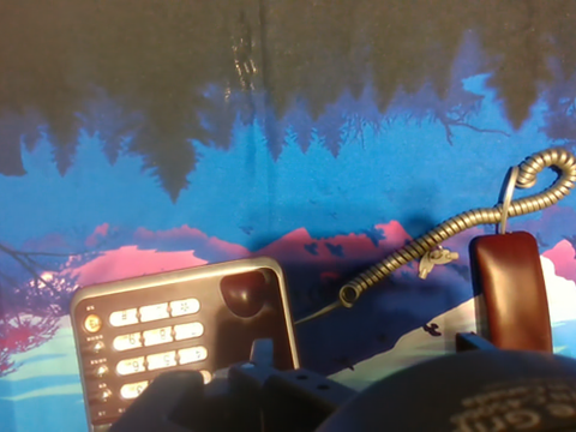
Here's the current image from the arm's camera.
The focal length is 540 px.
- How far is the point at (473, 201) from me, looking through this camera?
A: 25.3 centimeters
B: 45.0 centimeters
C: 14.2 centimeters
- B
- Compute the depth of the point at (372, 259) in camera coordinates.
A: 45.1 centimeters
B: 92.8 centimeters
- A
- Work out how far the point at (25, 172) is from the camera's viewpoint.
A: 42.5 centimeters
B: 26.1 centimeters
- A
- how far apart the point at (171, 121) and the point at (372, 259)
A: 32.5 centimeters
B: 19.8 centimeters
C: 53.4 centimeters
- B
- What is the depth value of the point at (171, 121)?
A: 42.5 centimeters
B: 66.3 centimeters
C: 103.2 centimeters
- A
